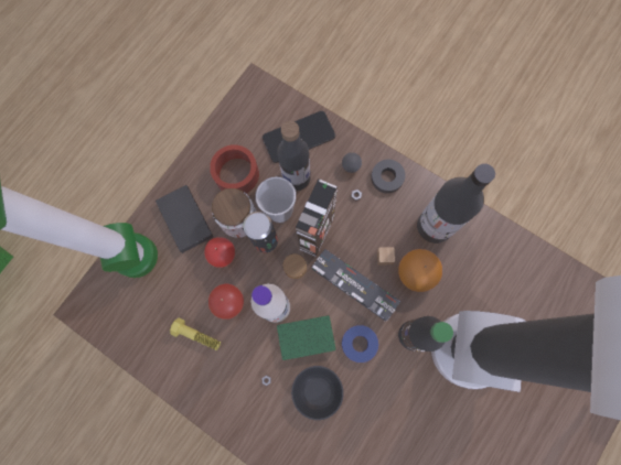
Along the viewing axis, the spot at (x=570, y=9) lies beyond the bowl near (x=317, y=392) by 106.2 cm.
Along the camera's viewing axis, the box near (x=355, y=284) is 91.0 cm out.
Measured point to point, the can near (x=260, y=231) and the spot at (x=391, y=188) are 30.6 cm apart.
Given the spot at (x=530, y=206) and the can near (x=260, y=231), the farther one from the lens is the spot at (x=530, y=206).
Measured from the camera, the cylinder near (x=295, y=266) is 92.9 cm away.
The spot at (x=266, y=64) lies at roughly 192.5 cm from the camera.
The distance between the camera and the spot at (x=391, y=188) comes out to 97.5 cm.
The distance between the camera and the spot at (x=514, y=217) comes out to 174.6 cm.
